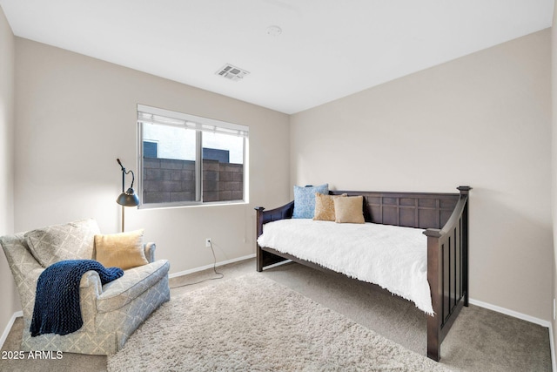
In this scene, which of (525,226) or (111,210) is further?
(111,210)

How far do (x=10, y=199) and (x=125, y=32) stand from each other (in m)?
1.67

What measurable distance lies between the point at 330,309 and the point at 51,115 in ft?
10.2

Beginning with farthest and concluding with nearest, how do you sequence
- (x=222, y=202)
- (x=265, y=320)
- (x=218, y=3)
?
(x=222, y=202), (x=265, y=320), (x=218, y=3)

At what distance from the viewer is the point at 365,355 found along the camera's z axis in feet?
5.24

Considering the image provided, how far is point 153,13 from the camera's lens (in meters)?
1.77

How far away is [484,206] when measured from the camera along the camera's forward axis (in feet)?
7.25

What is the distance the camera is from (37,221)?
7.01ft

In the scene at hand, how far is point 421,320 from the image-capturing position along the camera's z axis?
1994 millimetres

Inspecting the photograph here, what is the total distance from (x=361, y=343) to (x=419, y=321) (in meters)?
0.62

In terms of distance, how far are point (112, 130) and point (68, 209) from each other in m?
0.88

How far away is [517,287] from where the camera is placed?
2.04 meters

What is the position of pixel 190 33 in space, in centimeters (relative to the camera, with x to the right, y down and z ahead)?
(-74, -128, 201)

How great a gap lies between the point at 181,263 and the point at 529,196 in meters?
3.55

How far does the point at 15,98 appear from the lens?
6.68 ft

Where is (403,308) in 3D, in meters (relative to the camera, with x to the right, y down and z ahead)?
(1.14, 1.12, 2.17)

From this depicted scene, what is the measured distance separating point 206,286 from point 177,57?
241cm

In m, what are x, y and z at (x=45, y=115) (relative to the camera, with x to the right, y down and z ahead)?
(-2.11, -0.64, 2.16)

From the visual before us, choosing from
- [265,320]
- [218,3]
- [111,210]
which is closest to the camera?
[218,3]

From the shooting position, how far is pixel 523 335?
1.79 metres

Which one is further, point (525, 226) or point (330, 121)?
point (330, 121)

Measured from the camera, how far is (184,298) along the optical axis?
7.66 feet
